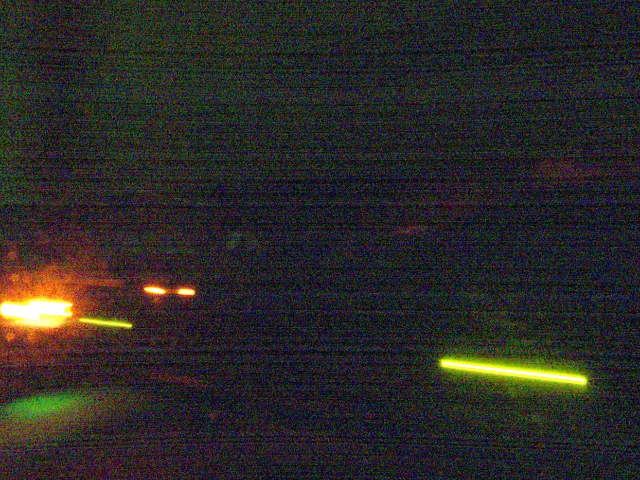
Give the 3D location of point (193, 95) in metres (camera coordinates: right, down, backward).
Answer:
(-0.76, -0.83, -2.80)

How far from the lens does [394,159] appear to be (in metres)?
2.13

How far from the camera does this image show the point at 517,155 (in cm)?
188

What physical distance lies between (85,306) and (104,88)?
1703mm

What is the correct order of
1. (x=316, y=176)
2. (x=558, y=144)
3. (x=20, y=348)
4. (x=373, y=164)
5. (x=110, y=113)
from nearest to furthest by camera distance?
(x=558, y=144) < (x=373, y=164) < (x=316, y=176) < (x=110, y=113) < (x=20, y=348)

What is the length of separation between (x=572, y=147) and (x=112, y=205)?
2799 millimetres

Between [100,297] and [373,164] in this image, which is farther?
[100,297]

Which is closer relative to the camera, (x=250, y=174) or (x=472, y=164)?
(x=472, y=164)

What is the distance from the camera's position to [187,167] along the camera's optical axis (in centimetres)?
285

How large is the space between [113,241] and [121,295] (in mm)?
826

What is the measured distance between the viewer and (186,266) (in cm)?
288

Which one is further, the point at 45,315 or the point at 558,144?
the point at 45,315

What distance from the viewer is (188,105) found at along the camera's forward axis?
2.83 meters

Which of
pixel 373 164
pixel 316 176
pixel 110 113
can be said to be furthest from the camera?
pixel 110 113

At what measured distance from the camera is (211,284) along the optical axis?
283 cm

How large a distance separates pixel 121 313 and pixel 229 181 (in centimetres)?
195

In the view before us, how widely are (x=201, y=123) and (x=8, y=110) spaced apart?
213 cm

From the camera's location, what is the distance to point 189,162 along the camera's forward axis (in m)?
2.80

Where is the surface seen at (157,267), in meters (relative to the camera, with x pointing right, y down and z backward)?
(-1.27, 0.20, -3.64)

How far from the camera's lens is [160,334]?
163 inches

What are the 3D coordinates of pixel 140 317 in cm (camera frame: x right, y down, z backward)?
(-163, 67, -422)

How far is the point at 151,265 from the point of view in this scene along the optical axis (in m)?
3.57

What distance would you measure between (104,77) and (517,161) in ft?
8.92
